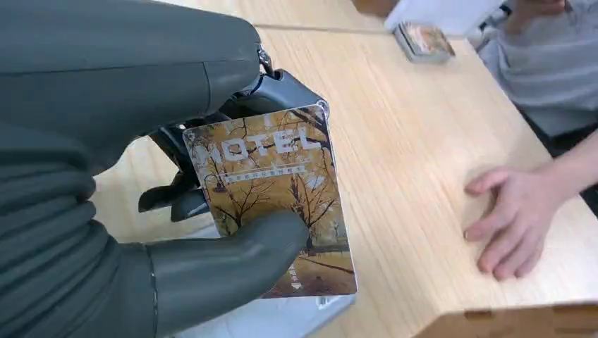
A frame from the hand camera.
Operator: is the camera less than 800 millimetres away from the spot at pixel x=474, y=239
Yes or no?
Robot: yes
